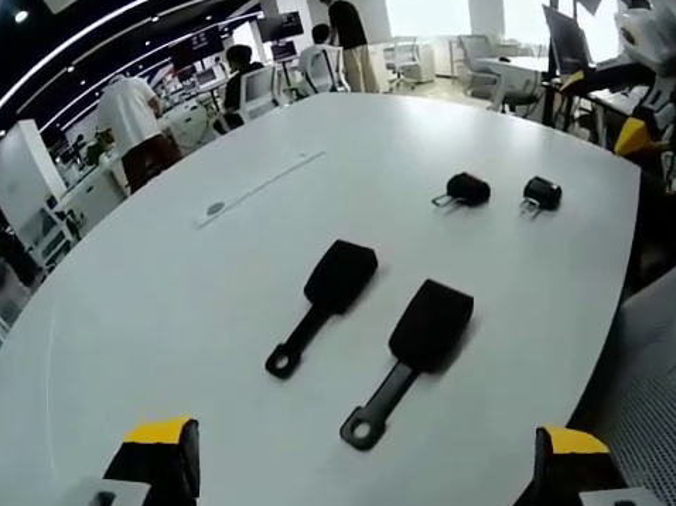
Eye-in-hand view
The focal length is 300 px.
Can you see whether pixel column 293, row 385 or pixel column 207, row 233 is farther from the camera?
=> It's pixel column 207, row 233.
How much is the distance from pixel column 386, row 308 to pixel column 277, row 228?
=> Estimated: 0.222 metres.
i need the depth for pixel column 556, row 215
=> It's roughly 0.332 metres from the lens.
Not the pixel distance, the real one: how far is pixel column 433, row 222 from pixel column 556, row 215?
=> My estimate is 0.181 metres.
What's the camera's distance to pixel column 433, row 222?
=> Maybe 0.368 metres.
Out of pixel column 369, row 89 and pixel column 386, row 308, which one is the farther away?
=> Pixel column 369, row 89 lies farther out.
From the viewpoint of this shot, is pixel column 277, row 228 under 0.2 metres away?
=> no
